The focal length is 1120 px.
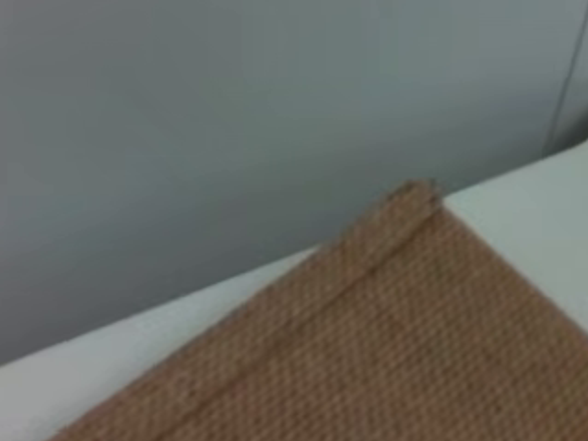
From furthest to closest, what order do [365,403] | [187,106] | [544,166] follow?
[544,166] > [187,106] > [365,403]

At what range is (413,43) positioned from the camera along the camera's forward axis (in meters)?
0.35

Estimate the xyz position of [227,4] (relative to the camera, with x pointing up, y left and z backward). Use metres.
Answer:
(0.058, 0.018, -0.300)

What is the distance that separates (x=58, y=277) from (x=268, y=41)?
9.3 cm

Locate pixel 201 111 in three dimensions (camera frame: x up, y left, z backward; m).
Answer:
(0.031, 0.026, -0.320)

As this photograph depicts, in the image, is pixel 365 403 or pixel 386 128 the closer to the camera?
pixel 365 403

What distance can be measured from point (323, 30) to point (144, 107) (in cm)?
5.9

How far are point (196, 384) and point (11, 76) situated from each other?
0.297 feet

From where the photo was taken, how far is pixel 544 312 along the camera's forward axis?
0.931ft

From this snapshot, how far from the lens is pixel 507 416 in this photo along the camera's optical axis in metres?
0.27

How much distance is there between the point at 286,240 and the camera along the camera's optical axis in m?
0.38

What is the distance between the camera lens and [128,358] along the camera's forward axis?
286 mm

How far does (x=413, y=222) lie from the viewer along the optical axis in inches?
11.21

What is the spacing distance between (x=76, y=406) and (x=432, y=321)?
0.291ft

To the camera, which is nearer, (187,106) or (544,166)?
(187,106)

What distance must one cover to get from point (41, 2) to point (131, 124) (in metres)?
0.05

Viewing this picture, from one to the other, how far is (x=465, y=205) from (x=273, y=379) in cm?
11.4

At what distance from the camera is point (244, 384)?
25.8cm

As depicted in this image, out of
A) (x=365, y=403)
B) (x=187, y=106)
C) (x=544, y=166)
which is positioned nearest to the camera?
(x=365, y=403)

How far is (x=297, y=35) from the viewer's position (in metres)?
0.32

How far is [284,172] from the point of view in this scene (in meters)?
0.36

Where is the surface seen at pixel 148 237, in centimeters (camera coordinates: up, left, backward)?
(-0.5, 4.4, -34.1)
